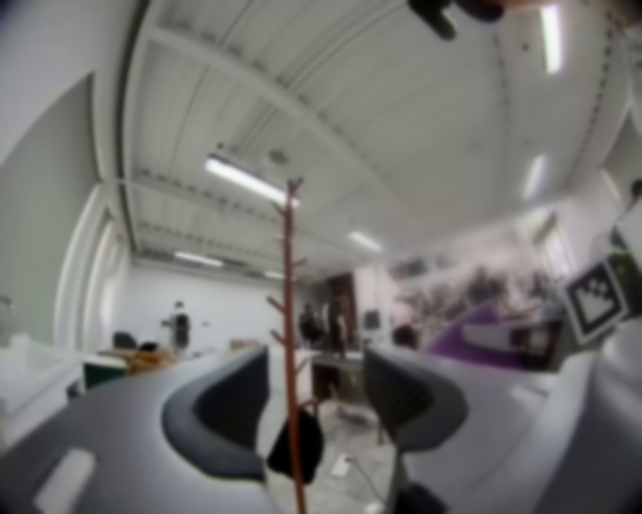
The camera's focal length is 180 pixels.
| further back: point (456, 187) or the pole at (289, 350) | point (456, 187) |
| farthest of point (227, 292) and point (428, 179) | point (227, 292) |
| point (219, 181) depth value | 6.9 feet |
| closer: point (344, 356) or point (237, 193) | point (344, 356) |
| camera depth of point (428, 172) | 7.2 feet |
